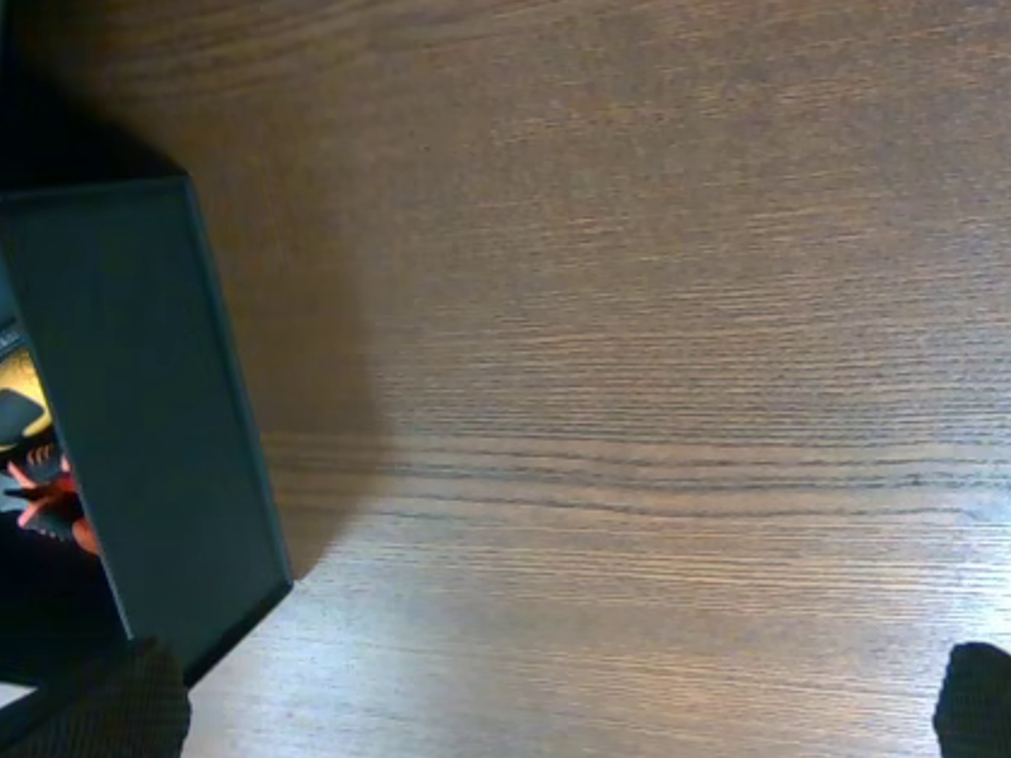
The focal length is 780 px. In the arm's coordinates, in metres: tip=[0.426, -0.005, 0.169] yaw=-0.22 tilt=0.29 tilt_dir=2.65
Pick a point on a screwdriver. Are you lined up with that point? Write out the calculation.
Screwdriver: at (8, 417)
Spot straight below the gripper: (712, 321)
Gap right in the picture ≈ -0.284 m
Gap up in the picture ≈ -0.055 m
Picture right, in the arm's axes = (cos(yaw), sin(yaw)) = (cos(-0.22), sin(-0.22)) = (0.976, -0.218)
Picture up, in the arm's axes = (-sin(yaw), cos(yaw)) = (0.218, 0.976)
Move = gap right · picture right + gap up · picture up = -0.284 · (0.976, -0.218) + (-0.055) · (0.218, 0.976) = (-0.289, 0.008) m
New position = tip + move = (0.426, -0.005) + (-0.289, 0.008) = (0.137, 0.003) m
Length of the move = √((-0.289)² + 0.008²) = 0.289 m
Lined up (within 0.02 m)? 0.289 ≥ 0.02, so no
